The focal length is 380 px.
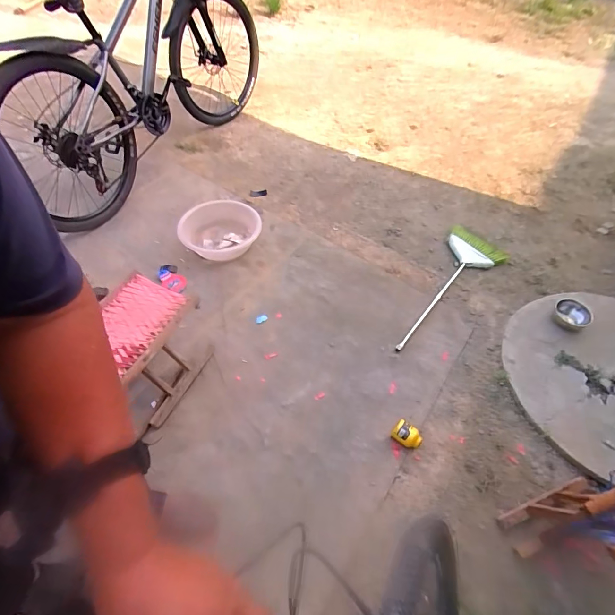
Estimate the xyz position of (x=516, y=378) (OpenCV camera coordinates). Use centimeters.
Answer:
(71.2, 24.1, 127.9)

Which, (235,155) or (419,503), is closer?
(419,503)

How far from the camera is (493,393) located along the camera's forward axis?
4.121 feet

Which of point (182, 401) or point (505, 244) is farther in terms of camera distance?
point (505, 244)

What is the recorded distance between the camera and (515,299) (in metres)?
1.50

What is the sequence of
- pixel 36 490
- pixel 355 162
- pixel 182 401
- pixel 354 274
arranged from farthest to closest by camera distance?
pixel 355 162 → pixel 354 274 → pixel 182 401 → pixel 36 490

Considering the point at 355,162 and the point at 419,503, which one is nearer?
the point at 419,503

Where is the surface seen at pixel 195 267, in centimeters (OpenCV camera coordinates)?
(-45.9, -16.5, 154.1)

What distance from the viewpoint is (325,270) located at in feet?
5.14

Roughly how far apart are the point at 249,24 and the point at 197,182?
3.076ft

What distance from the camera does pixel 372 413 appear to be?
1.19m

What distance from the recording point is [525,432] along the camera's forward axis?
1.18 m

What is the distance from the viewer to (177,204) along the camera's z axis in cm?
179.9

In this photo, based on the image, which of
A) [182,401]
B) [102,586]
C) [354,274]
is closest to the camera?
[102,586]

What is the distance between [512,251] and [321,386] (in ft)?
3.54

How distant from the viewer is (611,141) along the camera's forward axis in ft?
6.89

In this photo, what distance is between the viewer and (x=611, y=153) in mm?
2047

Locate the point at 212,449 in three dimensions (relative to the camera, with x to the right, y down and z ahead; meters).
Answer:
(-0.289, 0.433, 1.144)

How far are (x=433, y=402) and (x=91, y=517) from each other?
3.676 ft

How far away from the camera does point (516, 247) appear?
5.438ft

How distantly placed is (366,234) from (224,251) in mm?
646

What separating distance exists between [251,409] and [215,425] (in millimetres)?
121

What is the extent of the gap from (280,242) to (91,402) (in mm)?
1407
